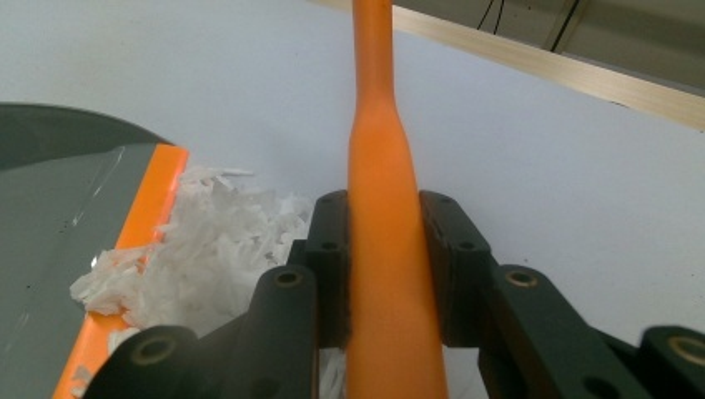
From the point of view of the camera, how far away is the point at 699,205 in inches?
8.21

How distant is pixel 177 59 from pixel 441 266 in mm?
283

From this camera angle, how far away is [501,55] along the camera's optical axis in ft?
1.169

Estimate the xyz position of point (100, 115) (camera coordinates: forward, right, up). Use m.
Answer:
(0.225, -0.158, 0.052)

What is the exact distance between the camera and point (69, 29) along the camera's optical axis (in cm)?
30.4

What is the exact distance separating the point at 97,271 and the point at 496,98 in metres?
0.268

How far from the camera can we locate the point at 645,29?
3.481ft

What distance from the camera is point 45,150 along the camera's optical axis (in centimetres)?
20.7

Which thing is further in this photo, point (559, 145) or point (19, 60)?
point (19, 60)

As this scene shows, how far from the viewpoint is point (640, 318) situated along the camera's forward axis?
0.161 m

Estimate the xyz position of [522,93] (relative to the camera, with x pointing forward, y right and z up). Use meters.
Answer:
(0.275, 0.131, 0.080)

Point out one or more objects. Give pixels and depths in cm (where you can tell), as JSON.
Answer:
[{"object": "orange plastic brush handle", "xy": [383, 250], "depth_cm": 9.2}, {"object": "shreds", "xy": [207, 241]}]

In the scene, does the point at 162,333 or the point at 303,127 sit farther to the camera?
the point at 303,127

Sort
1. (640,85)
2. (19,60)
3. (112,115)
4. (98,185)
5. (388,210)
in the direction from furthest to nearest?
1. (640,85)
2. (19,60)
3. (112,115)
4. (98,185)
5. (388,210)

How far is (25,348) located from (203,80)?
0.629 ft

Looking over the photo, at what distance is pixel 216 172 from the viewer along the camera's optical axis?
20.4cm

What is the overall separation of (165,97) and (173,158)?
2.61 inches

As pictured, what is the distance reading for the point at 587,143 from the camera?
0.240 m
